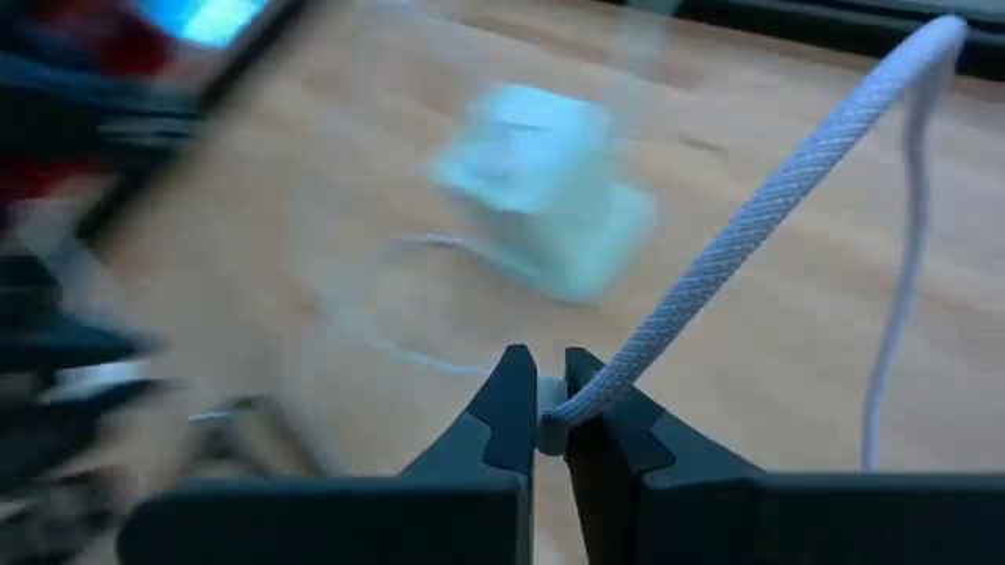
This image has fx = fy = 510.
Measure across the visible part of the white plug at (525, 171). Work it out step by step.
True size ≈ 12.1 cm
Edge pixels: (458, 128), (638, 243)
Size in pixels = √((638 - 458)² + (243 - 128)²) = 214 px
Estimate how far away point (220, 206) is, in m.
0.486
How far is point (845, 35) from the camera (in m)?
0.288
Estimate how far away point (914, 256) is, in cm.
23.4
